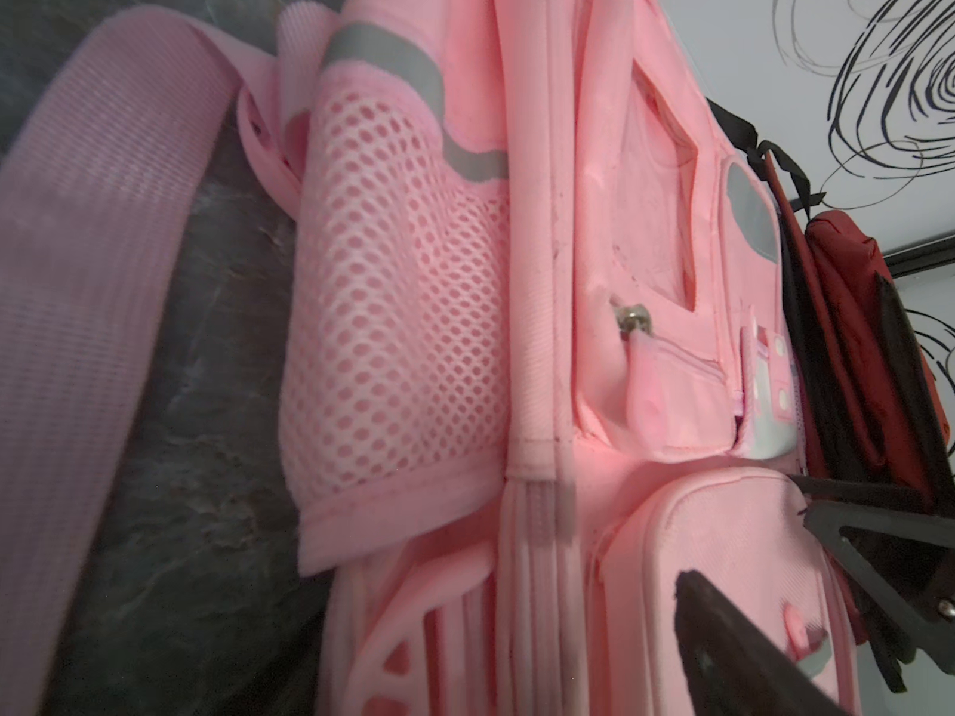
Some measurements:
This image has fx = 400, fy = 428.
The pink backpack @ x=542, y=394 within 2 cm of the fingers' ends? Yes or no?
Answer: no
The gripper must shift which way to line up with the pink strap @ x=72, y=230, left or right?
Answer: left
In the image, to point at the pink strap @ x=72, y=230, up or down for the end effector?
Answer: up
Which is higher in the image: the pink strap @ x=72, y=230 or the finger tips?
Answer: the pink strap @ x=72, y=230
